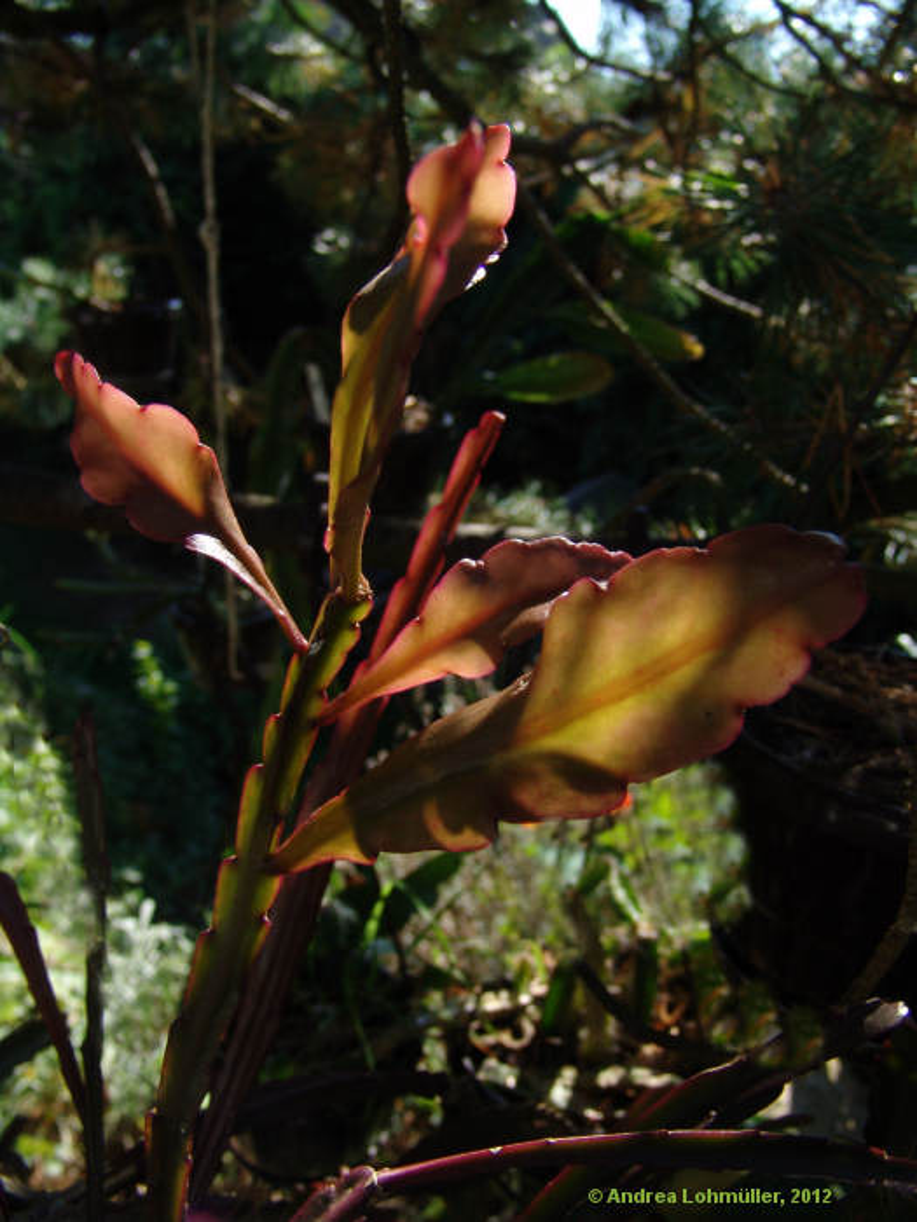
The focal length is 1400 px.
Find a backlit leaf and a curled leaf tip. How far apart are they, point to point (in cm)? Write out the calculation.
Backlit leaf: pixel (603, 699), depth ≈ 34.1 cm
Curled leaf tip: pixel (400, 318), depth ≈ 32.4 cm
Offset across the image ≈ 10.2 cm
Depth offset = 34.1 - 32.4 = 1.7 cm
Distance = √(offset across the image² + depth offset²) = √(10.2² + 1.7²) = 10.3 cm
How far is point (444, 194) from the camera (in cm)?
31.1
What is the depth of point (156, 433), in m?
0.375
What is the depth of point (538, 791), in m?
0.342
